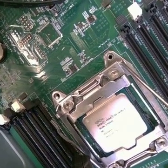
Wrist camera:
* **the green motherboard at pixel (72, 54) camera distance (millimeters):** 155
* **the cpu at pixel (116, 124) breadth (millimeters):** 43
